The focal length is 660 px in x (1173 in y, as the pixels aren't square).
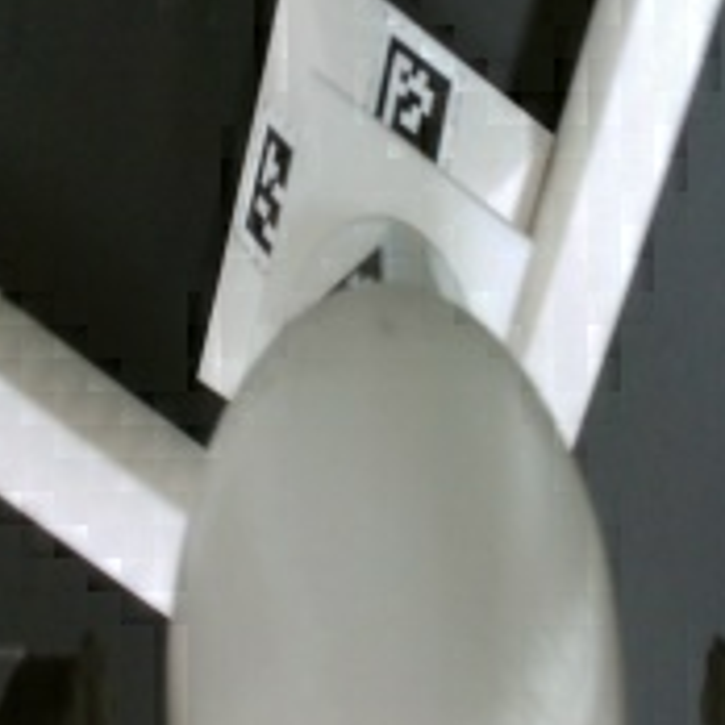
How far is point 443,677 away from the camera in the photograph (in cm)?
6.9

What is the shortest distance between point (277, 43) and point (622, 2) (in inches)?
3.91

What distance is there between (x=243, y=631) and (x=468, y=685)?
1.03 inches

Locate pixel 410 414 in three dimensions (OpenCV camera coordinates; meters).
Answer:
(0.006, 0.004, 0.080)

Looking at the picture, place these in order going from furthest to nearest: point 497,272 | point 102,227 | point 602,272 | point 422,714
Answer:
point 102,227, point 602,272, point 497,272, point 422,714

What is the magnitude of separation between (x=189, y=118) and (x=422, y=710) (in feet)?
0.540

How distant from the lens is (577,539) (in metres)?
0.081

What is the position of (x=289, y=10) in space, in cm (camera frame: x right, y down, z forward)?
(-2.2, -5.9, 19.5)

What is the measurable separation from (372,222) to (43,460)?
0.112 m

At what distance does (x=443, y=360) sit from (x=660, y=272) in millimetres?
162

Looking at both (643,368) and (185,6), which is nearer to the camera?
(185,6)

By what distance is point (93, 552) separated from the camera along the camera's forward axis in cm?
19.8

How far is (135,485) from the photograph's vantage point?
195mm

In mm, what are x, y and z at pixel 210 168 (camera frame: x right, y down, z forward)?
(-49, -35, 210)

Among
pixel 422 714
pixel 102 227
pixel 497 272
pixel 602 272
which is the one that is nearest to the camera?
pixel 422 714

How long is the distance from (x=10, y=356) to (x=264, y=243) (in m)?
0.078

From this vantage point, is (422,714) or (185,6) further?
(185,6)

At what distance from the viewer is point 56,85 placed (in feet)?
0.672

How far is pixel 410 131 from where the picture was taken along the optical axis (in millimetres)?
198

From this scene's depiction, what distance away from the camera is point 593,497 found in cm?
23.3

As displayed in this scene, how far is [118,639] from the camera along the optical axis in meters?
0.238

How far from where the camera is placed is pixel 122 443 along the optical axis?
20.1 centimetres

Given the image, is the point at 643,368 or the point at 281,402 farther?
the point at 643,368
